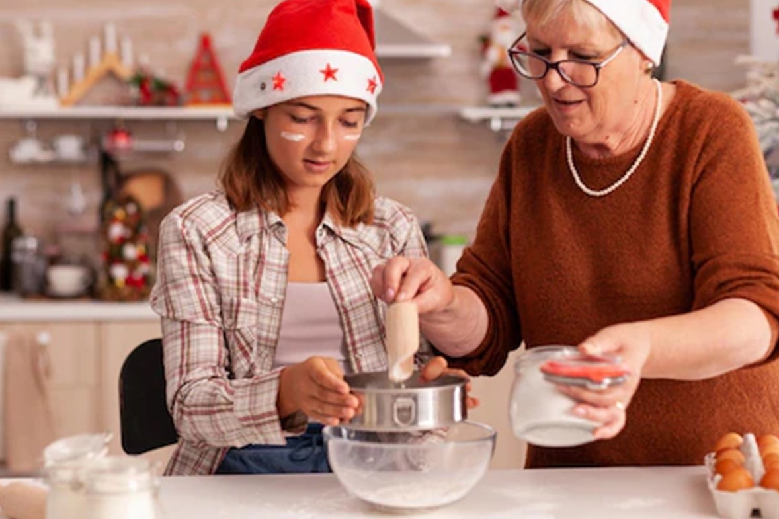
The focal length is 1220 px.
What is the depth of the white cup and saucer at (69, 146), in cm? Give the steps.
Endpoints: (52, 148), (84, 148)
Physical size ≈ 10.8 cm
Size in pixels = 84 - 52 = 32 px
Depth = focal length · physical size / size in pixels = 1220 · 10.8 / 32 = 411.8 cm
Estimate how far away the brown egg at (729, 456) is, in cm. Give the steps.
Endpoints: (713, 456), (745, 458)
Physical size ≈ 3.9 cm
Size in pixels = √((745 - 713)² + (458 - 456)²) = 32 px
Depth = focal length · physical size / size in pixels = 1220 · 3.9 / 32 = 148.7 cm
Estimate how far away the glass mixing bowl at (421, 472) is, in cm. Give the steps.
Endpoints: (328, 459), (493, 453)
Physical size ≈ 19.7 cm
Size in pixels = √((493 - 328)² + (459 - 453)²) = 165 px
Depth = focal length · physical size / size in pixels = 1220 · 19.7 / 165 = 145.7 cm
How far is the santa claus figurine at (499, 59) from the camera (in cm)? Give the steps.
Endpoints: (499, 8), (502, 106)
Physical size ≈ 33.7 cm
Size in pixels = √((502 - 499)² + (106 - 8)²) = 98 px
Depth = focal length · physical size / size in pixels = 1220 · 33.7 / 98 = 419.5 cm
